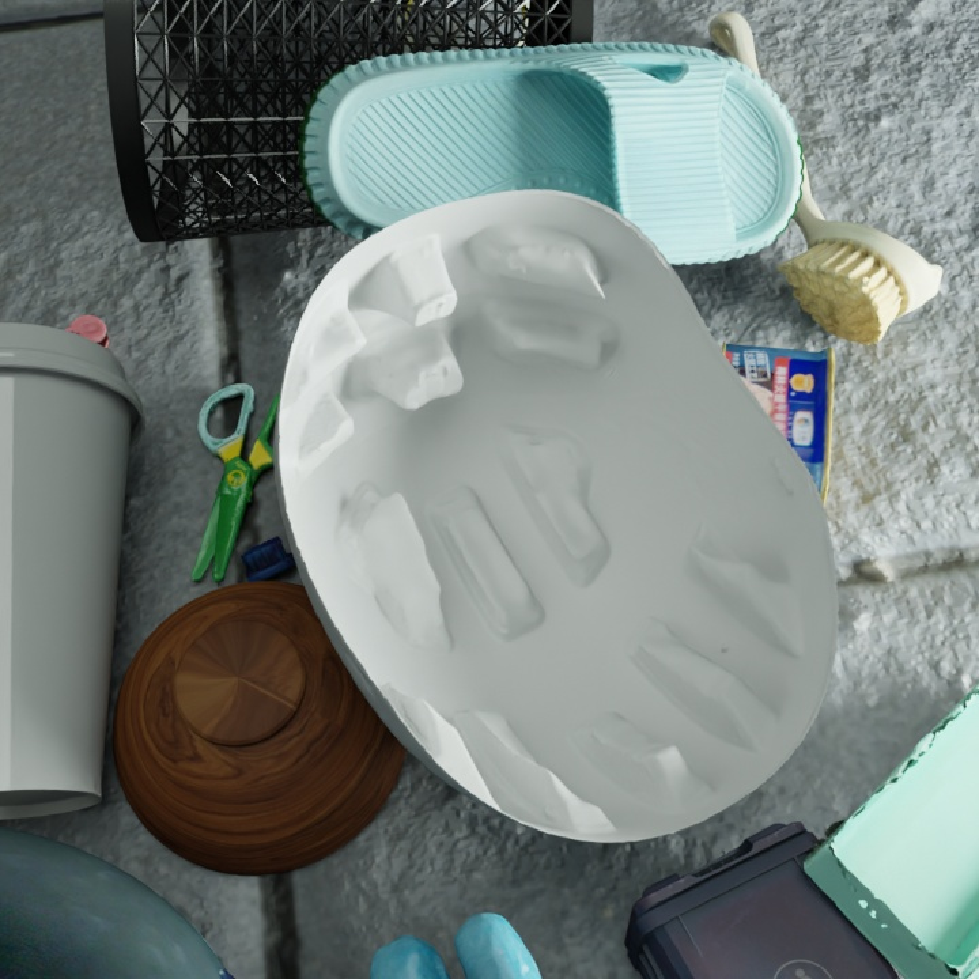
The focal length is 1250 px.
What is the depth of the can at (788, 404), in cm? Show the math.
Edges: (722, 345), (826, 496)
Real size across the view ≈ 9.6 cm
Apparent size = sqrt((826 - 722)^2 + (496 - 345)^2) = 183 px
Depth = focal length * real size / apparent size = 1250 * 9.6 / 183 = 65.6 cm
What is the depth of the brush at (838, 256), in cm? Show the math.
Edges: (708, 27), (927, 302)
Real size across the view ≈ 21.1 cm
Apparent size = sqrt((927 - 708)^2 + (302 - 27)^2) = 352 px
Depth = focal length * real size / apparent size = 1250 * 21.1 / 352 = 74.9 cm
